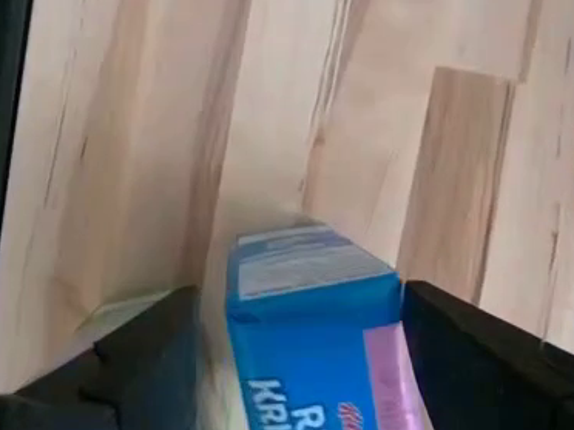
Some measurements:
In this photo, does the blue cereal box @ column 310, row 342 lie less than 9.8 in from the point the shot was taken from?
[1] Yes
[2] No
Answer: [1] Yes
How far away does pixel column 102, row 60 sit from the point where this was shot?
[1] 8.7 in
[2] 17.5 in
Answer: [1] 8.7 in
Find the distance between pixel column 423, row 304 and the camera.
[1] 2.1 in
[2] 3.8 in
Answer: [2] 3.8 in
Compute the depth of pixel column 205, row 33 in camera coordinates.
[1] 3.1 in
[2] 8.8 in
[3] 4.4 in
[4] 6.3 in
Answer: [2] 8.8 in
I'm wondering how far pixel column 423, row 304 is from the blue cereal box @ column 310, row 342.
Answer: 1.0 in
